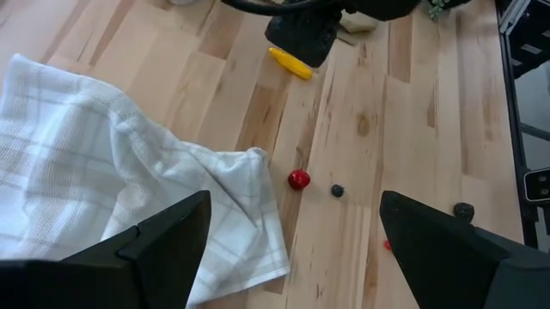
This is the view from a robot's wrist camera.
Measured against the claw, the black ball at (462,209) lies right.
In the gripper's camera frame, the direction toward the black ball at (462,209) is down.
